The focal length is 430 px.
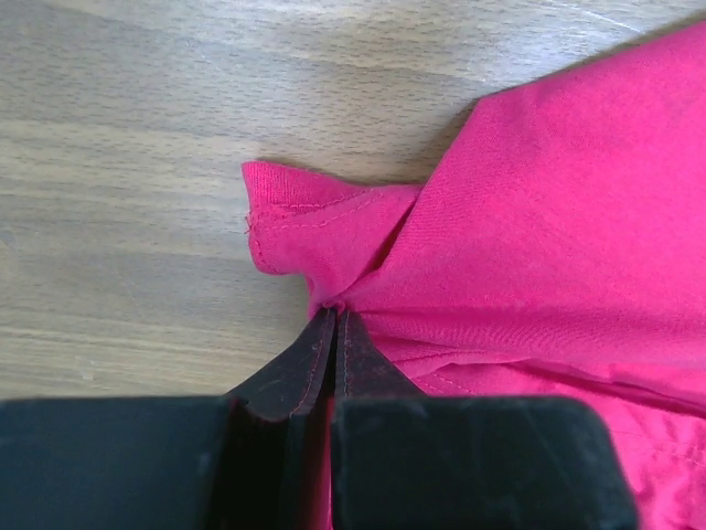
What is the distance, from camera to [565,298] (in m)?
0.145

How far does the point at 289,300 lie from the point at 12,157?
102mm

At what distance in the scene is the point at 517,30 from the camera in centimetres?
12.5

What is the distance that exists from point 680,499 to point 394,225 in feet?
0.571

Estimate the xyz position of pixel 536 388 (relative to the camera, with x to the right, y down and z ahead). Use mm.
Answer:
(67, 43, 159)

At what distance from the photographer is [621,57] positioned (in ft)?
0.409

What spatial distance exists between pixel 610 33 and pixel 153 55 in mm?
135

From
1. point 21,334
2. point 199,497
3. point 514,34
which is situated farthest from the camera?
point 21,334

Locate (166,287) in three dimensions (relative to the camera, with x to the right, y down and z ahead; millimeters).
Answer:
(-70, 6, 159)

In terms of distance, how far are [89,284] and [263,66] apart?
0.102 m

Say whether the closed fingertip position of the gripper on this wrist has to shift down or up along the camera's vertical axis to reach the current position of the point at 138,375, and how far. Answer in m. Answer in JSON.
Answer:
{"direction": "down", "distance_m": 0.027}

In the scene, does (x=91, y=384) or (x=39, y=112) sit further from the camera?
(x=91, y=384)

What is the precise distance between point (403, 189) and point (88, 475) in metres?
0.119

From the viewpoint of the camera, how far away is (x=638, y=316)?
0.145 m

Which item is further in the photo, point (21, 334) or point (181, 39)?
point (21, 334)

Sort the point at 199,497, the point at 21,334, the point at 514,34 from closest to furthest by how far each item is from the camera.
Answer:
the point at 199,497
the point at 514,34
the point at 21,334

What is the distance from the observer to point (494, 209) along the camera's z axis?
0.445 feet

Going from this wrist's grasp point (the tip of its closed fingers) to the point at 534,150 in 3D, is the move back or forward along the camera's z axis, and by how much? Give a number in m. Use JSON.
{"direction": "back", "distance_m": 0.020}

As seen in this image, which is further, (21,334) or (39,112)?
(21,334)

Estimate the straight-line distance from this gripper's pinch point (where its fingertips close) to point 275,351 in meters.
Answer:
0.037

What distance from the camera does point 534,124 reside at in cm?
12.7

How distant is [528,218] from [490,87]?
0.138ft

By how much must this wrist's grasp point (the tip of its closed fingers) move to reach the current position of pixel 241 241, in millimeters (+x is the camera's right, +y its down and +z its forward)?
(-35, -27, 2)

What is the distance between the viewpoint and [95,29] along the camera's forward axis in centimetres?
12.5

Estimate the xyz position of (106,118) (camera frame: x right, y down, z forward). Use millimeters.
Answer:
(-79, -48, 135)

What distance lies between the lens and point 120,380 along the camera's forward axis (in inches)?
6.96

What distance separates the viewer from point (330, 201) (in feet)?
0.451
